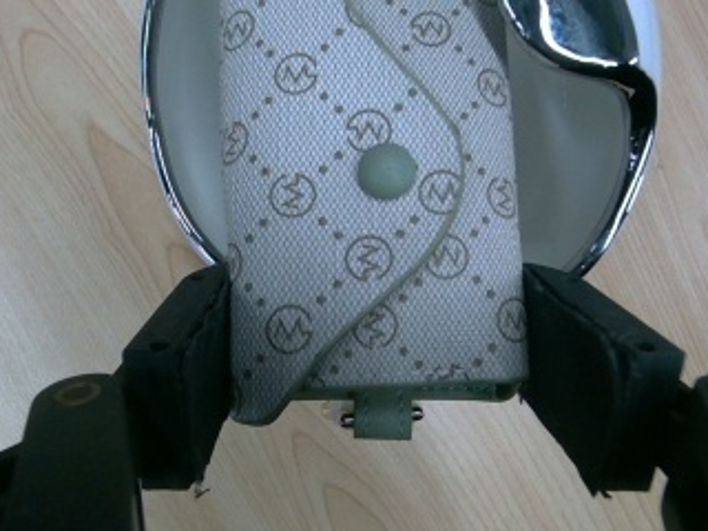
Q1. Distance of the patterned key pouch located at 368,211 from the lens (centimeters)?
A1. 8.4 centimeters.

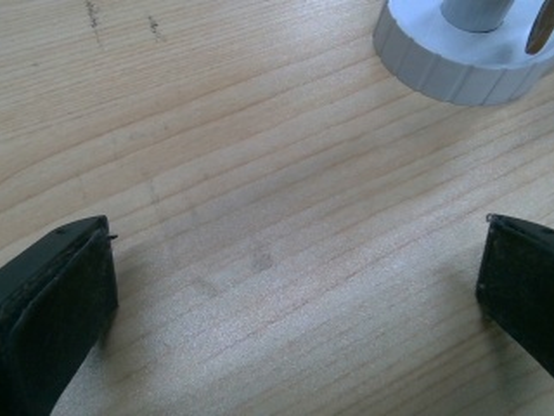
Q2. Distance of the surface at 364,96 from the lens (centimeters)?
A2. 12.7 centimeters.

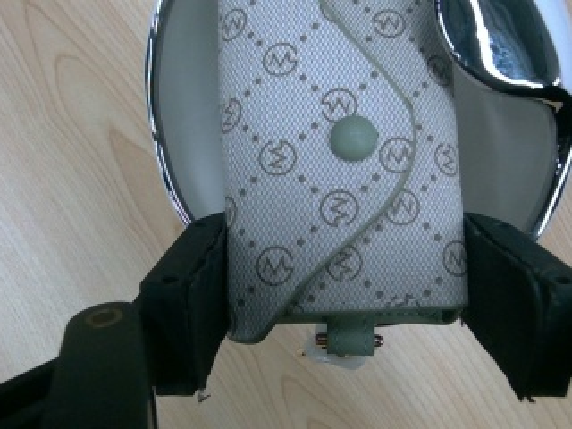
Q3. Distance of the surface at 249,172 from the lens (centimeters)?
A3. 8.6 centimeters.

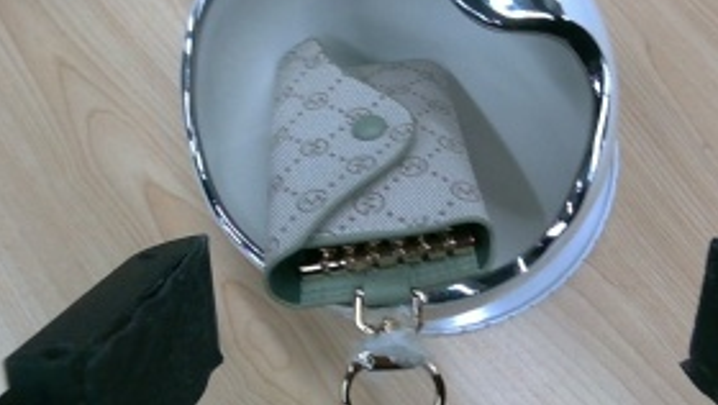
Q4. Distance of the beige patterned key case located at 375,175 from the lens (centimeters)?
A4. 15.7 centimeters.

